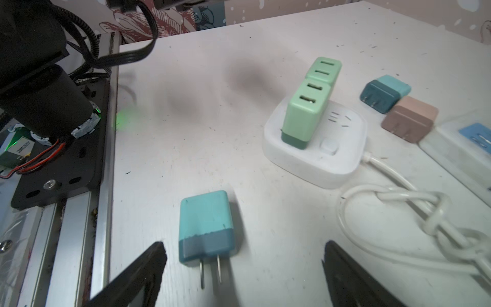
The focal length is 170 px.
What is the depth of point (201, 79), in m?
0.292
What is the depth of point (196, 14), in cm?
45.6
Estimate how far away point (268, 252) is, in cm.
14.3
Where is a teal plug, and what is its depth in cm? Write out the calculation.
Pixel: (207, 239)
Edges: (178, 243), (234, 237)
Span in pixels = √((234 - 178)² + (243 - 237)²) = 56 px
Actual span ≈ 4.0 cm
Distance = focal length × actual span / span in pixels = 170 × 4.0 / 56 = 12.1 cm
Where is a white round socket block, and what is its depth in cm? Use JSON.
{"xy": [324, 164], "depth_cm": 15.7}
